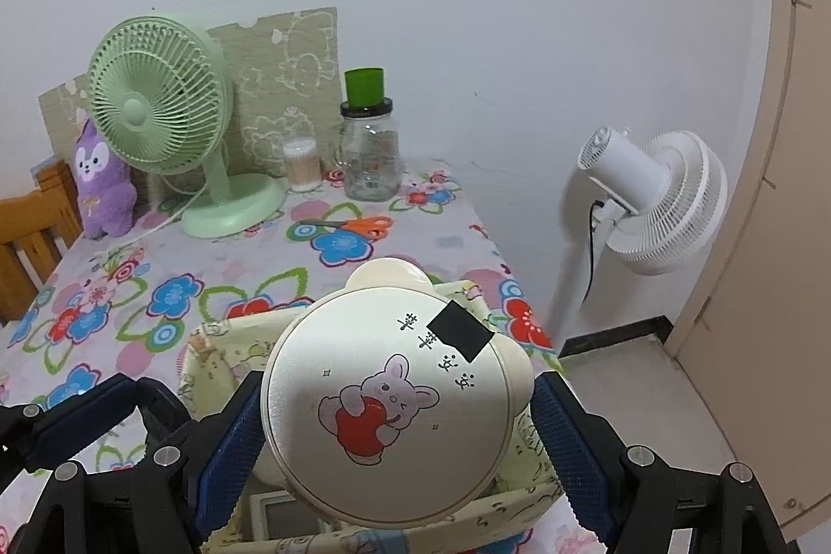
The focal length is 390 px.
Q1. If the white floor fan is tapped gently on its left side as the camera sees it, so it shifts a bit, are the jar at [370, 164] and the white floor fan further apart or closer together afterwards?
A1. further apart

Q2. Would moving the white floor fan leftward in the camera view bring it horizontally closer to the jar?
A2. yes

